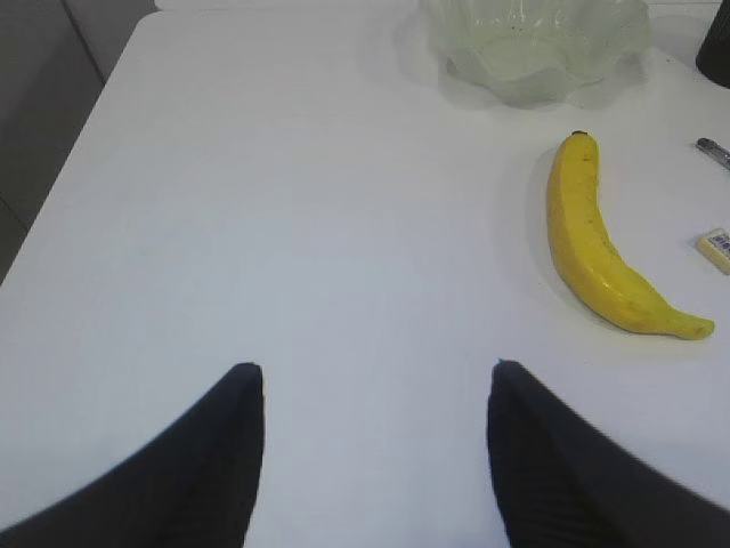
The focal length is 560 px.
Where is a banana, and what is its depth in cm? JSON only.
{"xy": [589, 263], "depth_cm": 37.8}
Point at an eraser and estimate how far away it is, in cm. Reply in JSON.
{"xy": [711, 246], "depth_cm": 41.5}
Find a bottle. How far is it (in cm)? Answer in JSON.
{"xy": [713, 57], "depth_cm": 54.6}
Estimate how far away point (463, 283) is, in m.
0.413
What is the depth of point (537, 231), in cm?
44.2
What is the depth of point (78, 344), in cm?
39.3
